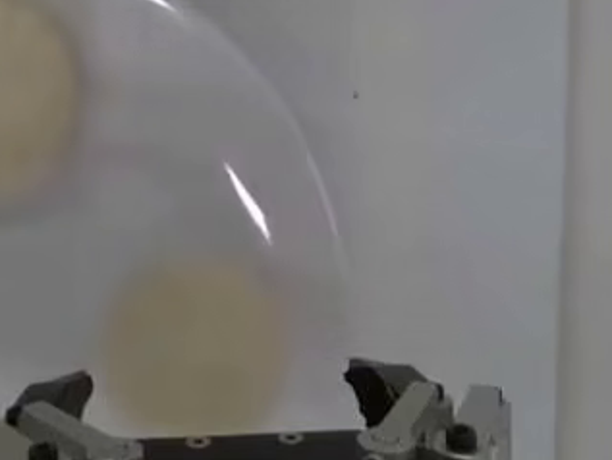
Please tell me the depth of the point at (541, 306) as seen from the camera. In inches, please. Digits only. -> 15.9
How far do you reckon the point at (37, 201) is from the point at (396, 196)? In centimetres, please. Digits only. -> 18.9
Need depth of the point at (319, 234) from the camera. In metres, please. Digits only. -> 0.319
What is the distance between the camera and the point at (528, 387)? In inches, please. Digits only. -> 15.5
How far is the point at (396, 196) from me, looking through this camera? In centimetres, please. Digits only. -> 35.5
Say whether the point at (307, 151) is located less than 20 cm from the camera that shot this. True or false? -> False
